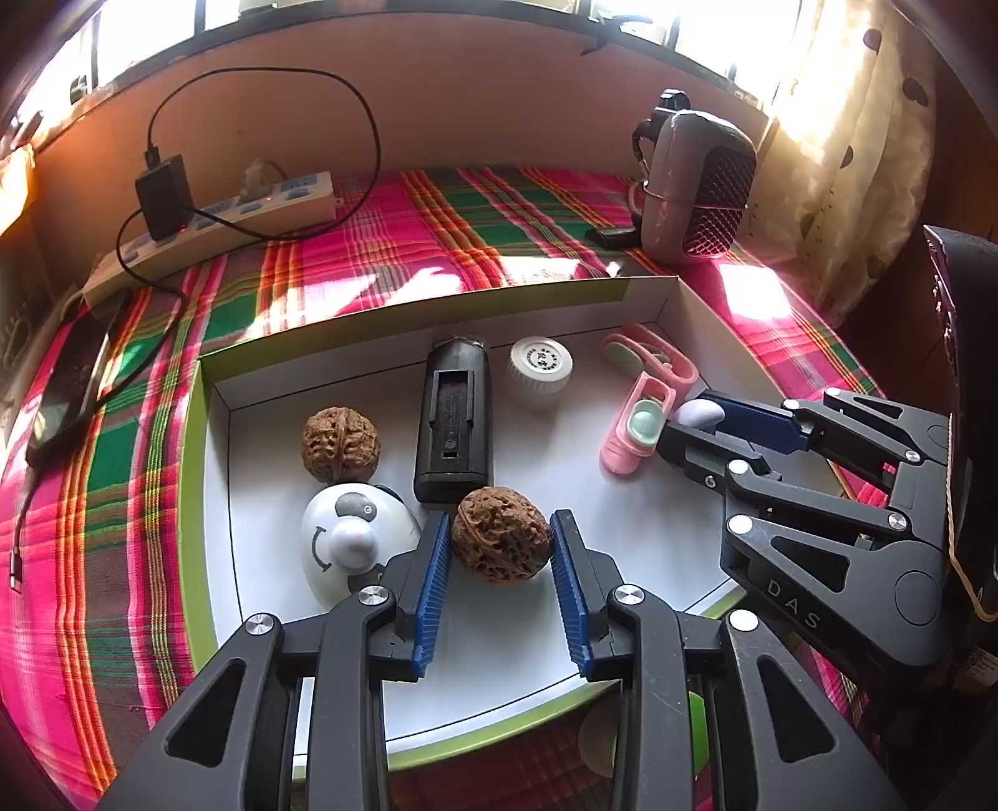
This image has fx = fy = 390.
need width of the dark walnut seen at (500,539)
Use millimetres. 29
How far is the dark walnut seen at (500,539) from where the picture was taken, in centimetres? 10.5
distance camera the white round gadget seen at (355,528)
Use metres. 0.101
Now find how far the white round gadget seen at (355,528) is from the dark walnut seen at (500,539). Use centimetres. 4.2
